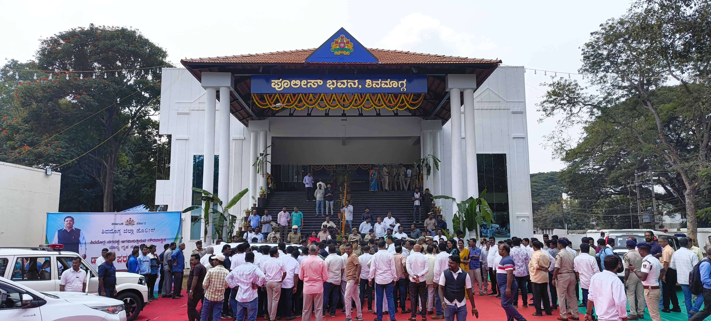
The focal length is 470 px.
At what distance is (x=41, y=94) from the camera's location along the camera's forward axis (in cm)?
2898

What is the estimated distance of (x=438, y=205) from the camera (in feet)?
71.5

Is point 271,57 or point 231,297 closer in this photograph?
point 231,297

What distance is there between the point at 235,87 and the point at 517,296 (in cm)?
1240

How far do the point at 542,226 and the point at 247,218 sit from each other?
1682 inches

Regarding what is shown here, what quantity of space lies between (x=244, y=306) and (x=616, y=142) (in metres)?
28.6

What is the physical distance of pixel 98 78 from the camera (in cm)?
3091

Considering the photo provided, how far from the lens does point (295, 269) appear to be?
8766mm

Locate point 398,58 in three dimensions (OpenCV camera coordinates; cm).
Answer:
(156, -369, 1712)

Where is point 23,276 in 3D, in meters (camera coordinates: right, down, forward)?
(-5.37, 1.88, 7.63)

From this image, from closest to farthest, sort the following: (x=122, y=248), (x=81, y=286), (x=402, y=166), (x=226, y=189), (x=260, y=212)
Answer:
1. (x=81, y=286)
2. (x=122, y=248)
3. (x=226, y=189)
4. (x=260, y=212)
5. (x=402, y=166)

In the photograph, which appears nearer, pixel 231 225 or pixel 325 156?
pixel 231 225

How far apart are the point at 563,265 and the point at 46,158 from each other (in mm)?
29890

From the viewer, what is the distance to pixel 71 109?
97.3 ft

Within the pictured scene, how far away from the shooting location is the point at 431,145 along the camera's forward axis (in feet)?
73.9

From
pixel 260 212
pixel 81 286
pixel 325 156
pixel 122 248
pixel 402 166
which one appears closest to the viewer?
pixel 81 286

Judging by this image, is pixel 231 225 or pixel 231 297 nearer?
pixel 231 297

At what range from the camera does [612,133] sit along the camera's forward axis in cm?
2797

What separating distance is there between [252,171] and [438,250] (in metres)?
14.4

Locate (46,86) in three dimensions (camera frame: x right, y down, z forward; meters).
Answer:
(-18.88, -4.49, 28.88)

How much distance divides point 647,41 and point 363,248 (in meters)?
10.5

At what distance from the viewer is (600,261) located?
9391 mm

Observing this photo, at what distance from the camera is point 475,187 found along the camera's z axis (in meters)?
16.8
